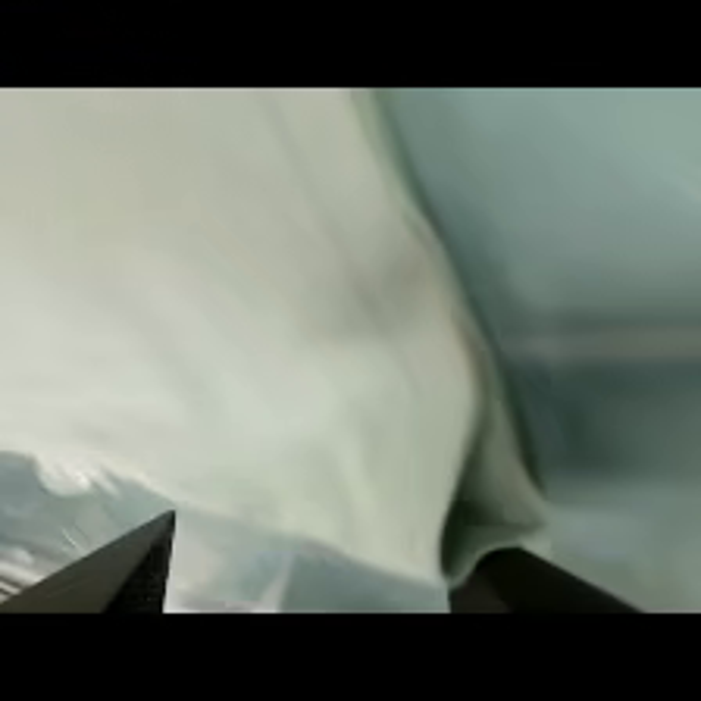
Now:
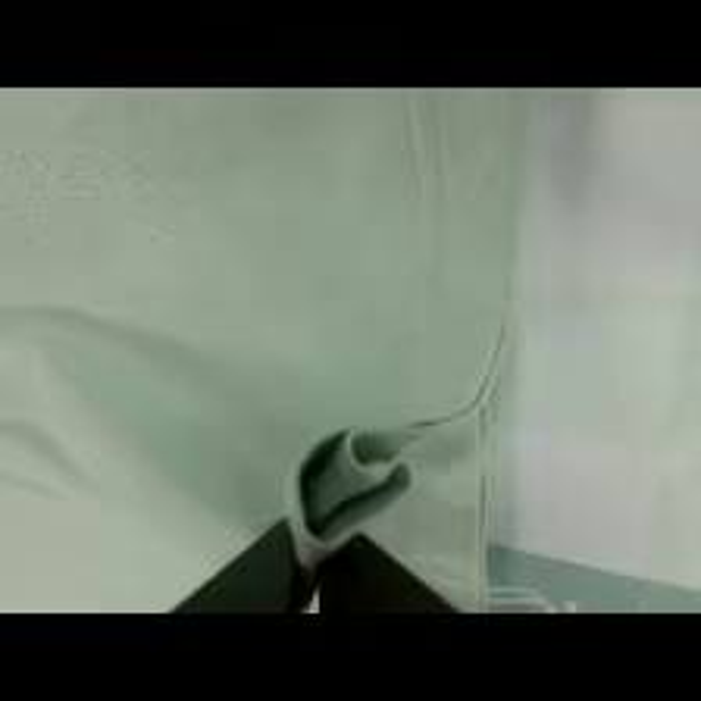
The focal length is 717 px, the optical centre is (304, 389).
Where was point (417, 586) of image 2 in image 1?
on the gripper
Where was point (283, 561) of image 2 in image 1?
on the gripper
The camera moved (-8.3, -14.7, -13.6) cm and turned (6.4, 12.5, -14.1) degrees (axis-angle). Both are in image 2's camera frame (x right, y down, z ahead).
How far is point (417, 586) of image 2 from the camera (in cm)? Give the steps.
Match in image 1: it moves with the camera, so can't triangulate
Estimated depth: about 14.3 cm
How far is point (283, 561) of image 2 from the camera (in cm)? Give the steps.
Match in image 1: it moves with the camera, so can't triangulate
Estimated depth: about 15.6 cm
